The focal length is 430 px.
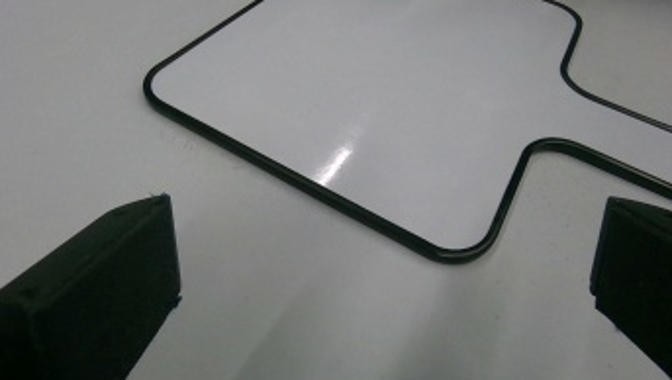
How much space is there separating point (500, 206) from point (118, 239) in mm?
134

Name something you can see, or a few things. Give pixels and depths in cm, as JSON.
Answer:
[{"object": "board", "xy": [373, 95], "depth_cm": 19.4}]

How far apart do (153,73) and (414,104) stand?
0.390ft

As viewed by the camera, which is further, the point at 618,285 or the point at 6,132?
the point at 6,132

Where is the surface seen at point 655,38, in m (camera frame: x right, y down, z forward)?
(0.190, -0.090, 0.244)

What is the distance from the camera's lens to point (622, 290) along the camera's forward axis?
8.1 centimetres

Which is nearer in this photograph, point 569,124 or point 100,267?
point 100,267

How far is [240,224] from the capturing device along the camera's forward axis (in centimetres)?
15.2

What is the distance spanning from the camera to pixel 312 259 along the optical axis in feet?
0.477

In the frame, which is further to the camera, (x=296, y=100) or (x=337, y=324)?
(x=296, y=100)

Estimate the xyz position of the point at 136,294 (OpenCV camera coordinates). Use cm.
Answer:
(-3.3, 1.7, 7.0)

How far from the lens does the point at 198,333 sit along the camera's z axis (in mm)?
128

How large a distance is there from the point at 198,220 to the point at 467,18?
18.6cm

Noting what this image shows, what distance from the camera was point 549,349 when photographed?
5.21 inches

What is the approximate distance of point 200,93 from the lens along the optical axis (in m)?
0.188

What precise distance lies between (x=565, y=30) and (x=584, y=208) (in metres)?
0.127

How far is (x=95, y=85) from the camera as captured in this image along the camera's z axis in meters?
0.192

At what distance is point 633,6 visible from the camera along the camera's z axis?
0.266 meters
